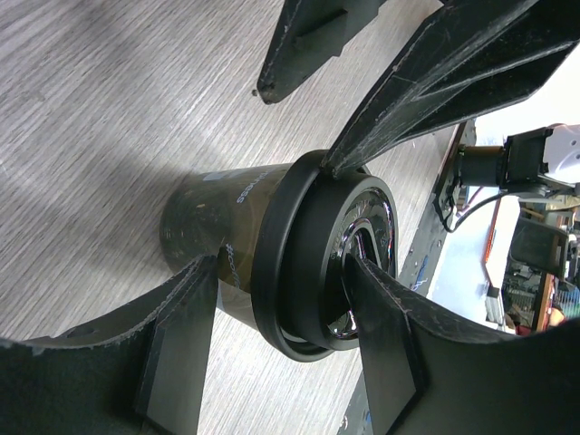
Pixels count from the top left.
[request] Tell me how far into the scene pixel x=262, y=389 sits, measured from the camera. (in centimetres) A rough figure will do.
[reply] 27
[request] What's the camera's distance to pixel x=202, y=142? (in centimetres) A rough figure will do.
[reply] 21
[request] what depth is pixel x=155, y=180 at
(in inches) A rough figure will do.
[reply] 7
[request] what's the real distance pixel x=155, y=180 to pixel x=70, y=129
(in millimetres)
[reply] 45
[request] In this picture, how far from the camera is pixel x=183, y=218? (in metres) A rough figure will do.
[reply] 0.17
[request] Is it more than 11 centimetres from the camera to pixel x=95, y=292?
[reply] Yes.
